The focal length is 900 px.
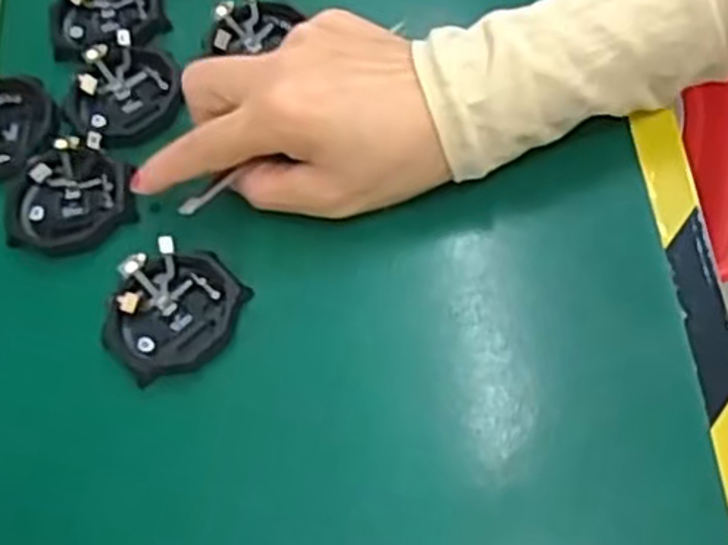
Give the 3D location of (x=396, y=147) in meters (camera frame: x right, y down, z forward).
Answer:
(0.013, -0.047, 0.346)

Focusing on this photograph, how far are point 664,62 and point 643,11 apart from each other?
21 mm

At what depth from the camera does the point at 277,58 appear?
1.156ft

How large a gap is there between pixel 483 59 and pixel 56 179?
0.191m

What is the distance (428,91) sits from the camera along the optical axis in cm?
34.4

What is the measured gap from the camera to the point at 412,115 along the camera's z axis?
344mm

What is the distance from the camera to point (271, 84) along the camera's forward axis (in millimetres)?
345

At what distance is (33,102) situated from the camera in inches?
17.29

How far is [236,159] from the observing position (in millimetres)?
358

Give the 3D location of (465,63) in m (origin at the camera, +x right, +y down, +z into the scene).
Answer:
(0.039, -0.079, 0.346)

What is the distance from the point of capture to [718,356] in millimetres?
315

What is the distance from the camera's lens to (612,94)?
0.346 meters

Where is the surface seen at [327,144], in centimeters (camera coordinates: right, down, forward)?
(-1.2, -4.7, 34.5)

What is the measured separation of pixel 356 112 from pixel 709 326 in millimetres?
154

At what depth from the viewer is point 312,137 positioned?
13.54 inches

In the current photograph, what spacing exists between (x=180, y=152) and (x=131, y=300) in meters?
0.061

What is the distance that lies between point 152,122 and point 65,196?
1.90 inches
